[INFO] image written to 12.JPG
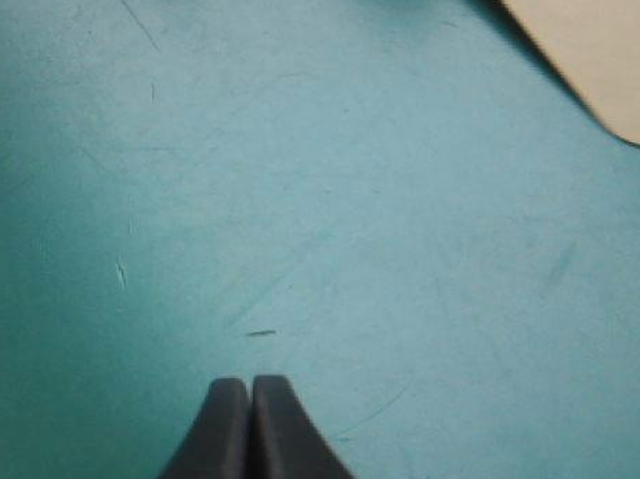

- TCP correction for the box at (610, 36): right by 0.13m / up by 0.06m
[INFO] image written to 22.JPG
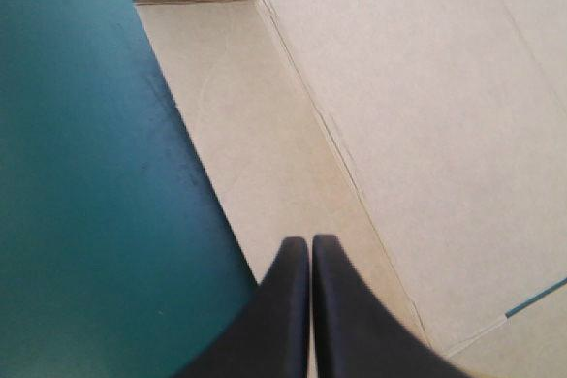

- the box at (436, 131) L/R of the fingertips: right
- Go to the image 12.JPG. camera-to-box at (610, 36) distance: 0.25m
